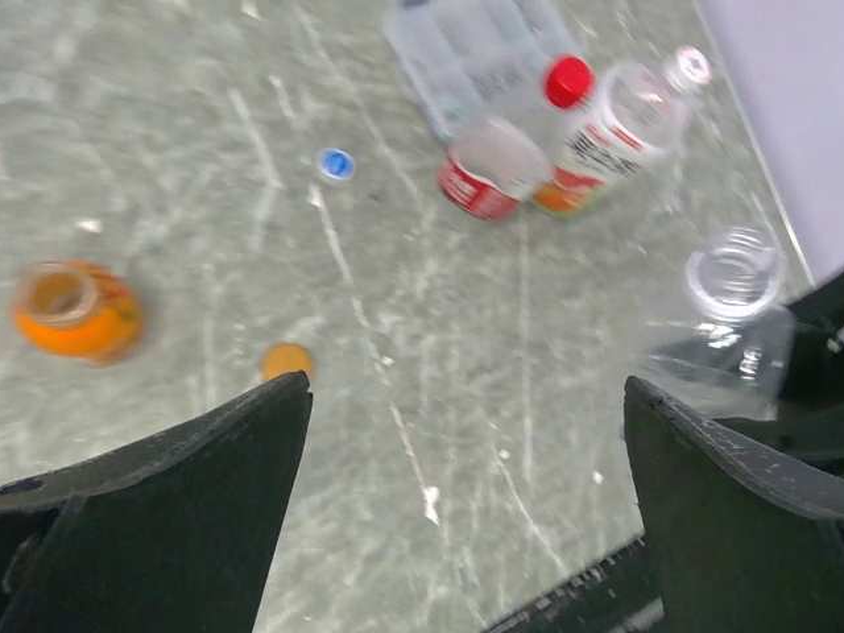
**Question:** Which way along the image's horizontal axis does the white-labelled bottle seen at (611,133) need to go to meet the squat orange bottle seen at (74,310)? Reply with left or right.
**Answer:** Left

**Question:** So in this shot, is the squat orange bottle seen at (74,310) right or left of the red-labelled bottle seen at (492,172)?
**Answer:** Left

**Question:** Which way along the image's horizontal axis does the red cap seen at (567,81) need to go to meet the blue cap seen at (335,164)? Reply with left or right.
**Answer:** Left

**Question:** To get to the red-labelled bottle seen at (492,172), what vertical direction in the photo does the squat orange bottle seen at (74,310) need to move in?
**Answer:** Up

